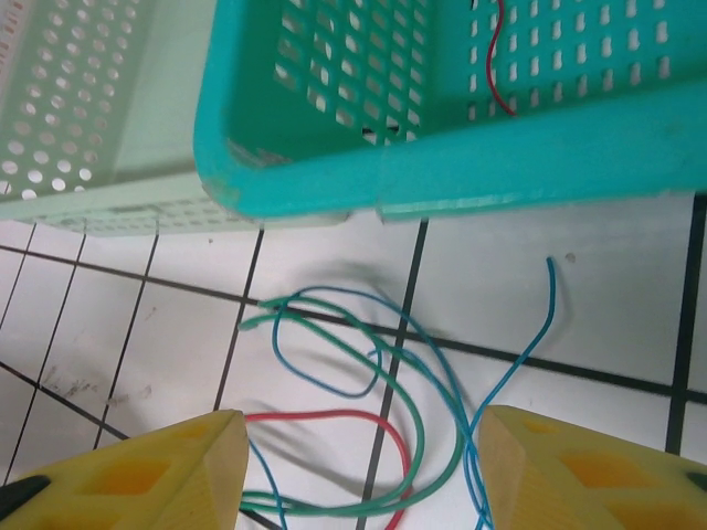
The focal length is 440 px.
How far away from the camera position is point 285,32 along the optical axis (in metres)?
0.140

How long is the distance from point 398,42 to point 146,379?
0.793 ft

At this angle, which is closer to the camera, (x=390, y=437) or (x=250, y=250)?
(x=390, y=437)

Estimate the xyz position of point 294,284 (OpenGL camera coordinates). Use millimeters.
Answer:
(-31, -8, -230)

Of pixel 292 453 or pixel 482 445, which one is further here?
pixel 292 453

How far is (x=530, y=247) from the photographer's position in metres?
0.172

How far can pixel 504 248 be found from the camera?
177 mm

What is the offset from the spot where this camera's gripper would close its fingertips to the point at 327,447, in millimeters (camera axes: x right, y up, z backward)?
(-14, -46, -104)

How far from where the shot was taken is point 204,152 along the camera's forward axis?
11.9cm

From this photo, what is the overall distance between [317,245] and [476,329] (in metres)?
0.093

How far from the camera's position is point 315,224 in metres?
0.223

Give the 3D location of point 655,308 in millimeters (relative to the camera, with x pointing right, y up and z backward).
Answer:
(102, -13, -146)

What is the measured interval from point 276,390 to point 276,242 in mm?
80

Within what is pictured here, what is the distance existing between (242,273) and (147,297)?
0.288 ft

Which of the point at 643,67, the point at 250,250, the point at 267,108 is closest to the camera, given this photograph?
the point at 267,108

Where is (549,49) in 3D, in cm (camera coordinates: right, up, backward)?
(8.4, 9.4, -18.5)

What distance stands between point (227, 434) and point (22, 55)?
1.150 ft

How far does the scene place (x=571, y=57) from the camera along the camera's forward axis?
178 mm

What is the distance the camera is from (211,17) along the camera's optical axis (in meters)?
0.333

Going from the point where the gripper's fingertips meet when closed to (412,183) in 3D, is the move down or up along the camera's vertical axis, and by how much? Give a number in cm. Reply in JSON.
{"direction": "up", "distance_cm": 5.1}

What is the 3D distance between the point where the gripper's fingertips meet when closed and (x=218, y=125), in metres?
0.088

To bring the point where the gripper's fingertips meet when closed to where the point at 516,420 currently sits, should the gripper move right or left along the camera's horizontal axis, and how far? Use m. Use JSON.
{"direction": "right", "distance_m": 0.028}

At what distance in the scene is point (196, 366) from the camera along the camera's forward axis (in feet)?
0.832

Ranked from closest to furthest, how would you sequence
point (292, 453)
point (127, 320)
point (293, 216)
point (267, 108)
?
point (293, 216) → point (267, 108) → point (292, 453) → point (127, 320)

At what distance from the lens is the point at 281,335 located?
226 mm

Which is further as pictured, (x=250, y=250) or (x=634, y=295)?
(x=250, y=250)

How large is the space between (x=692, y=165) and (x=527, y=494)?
0.055m
